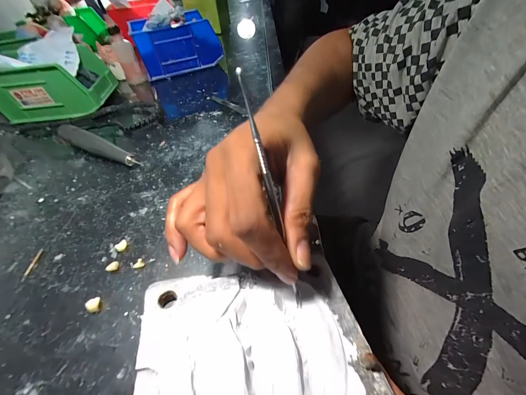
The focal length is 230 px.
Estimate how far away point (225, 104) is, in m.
0.40
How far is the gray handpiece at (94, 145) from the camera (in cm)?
32.2
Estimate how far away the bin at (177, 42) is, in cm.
50.1
